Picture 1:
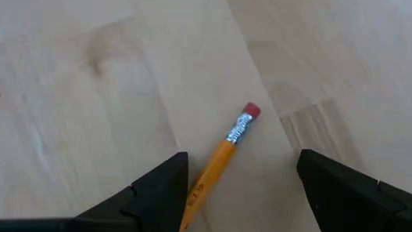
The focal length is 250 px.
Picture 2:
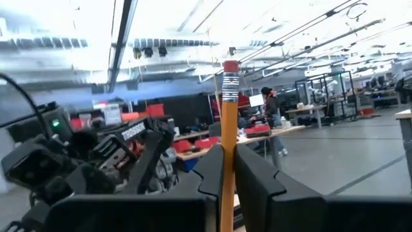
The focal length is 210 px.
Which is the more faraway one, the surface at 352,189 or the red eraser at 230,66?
The surface at 352,189.

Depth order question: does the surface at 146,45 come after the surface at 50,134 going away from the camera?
Yes.

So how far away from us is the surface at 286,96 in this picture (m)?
Around 5.256 m.

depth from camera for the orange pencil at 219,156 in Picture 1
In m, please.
Around 0.072 m.

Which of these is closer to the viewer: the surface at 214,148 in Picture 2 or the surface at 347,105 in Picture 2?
The surface at 214,148 in Picture 2.

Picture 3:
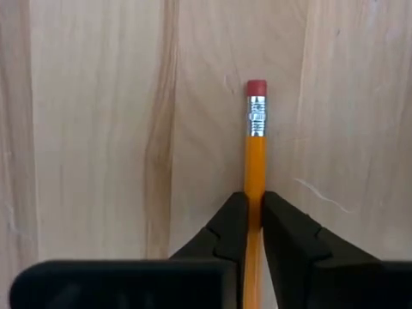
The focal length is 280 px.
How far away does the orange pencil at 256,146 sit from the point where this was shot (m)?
Around 0.093 m.

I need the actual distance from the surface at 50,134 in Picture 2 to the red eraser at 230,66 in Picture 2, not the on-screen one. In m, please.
Around 0.327 m.

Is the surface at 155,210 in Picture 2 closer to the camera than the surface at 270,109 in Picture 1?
Yes.

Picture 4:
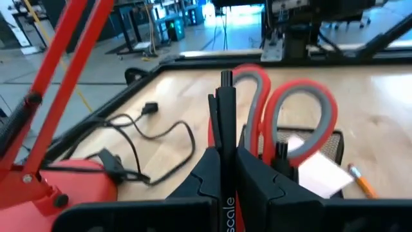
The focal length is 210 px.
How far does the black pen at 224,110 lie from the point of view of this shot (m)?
Around 0.112 m.

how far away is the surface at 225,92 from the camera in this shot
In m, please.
Around 0.114 m.

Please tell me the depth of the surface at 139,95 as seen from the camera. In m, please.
Around 0.490 m.

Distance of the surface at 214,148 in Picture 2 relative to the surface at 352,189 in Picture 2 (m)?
Around 2.884 m.

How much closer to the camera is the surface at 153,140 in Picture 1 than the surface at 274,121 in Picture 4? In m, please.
0.042 m.

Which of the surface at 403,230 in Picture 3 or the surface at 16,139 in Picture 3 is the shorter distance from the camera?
The surface at 16,139 in Picture 3.

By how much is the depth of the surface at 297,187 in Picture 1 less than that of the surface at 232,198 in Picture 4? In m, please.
0.028 m.

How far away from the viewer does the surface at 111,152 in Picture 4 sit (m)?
Around 0.318 m.

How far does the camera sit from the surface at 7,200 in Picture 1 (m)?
Around 0.076 m.

